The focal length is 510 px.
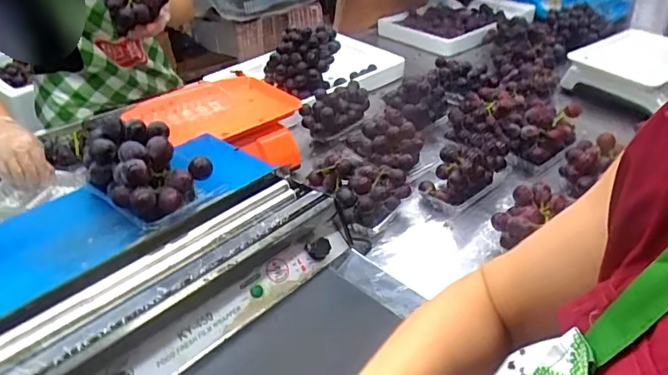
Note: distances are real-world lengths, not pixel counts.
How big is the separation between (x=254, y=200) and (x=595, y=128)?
781 millimetres

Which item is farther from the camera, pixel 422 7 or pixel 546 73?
pixel 422 7

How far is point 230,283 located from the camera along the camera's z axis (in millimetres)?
541

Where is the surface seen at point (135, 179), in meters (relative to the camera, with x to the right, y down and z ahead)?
(-0.218, -0.009, 0.562)

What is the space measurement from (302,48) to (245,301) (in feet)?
2.237

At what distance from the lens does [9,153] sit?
867mm

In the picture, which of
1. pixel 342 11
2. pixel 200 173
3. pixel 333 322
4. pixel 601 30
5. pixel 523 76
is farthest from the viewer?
pixel 342 11

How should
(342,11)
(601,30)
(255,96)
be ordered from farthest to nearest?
1. (342,11)
2. (601,30)
3. (255,96)

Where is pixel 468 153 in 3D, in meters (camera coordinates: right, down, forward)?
(0.225, -0.057, 0.852)

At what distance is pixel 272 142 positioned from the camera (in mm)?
936

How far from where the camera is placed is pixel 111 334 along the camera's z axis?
448 mm

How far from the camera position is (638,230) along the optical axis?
0.701ft

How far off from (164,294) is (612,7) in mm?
1387

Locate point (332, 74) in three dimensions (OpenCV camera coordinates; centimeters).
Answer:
(-0.4, -25.6, 115.4)

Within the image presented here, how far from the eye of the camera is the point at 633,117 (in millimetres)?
1035

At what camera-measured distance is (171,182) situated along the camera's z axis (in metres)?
0.574

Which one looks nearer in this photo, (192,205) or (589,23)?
(192,205)

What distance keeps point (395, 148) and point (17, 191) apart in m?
0.681

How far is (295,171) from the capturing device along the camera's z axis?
954 mm

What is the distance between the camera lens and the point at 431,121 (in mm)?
1016

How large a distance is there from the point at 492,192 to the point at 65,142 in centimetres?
85.6

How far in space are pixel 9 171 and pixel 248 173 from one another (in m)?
0.522
